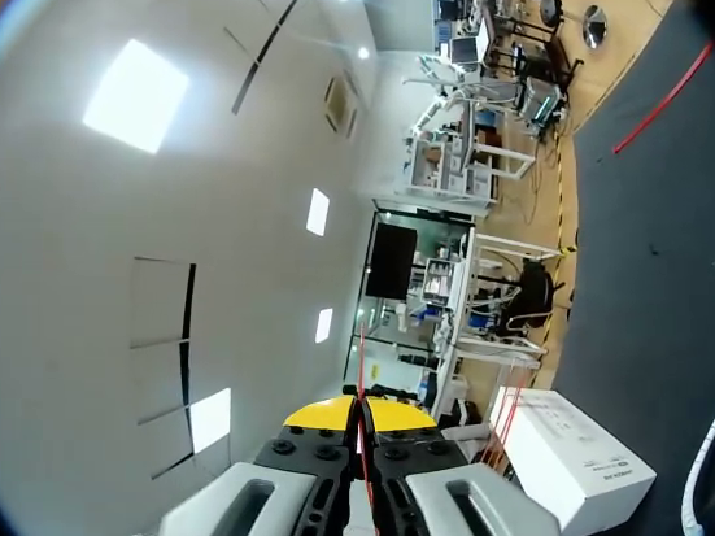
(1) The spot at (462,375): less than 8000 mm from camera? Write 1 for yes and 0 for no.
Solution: 1
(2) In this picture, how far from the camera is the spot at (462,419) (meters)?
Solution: ~2.580 m
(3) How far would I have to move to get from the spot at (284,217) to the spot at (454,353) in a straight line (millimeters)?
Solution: ~2292 mm
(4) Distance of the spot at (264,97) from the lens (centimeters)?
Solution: ~211.9 cm
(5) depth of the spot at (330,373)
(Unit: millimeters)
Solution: ~5596 mm
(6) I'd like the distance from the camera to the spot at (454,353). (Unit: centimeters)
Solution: ~172.4 cm
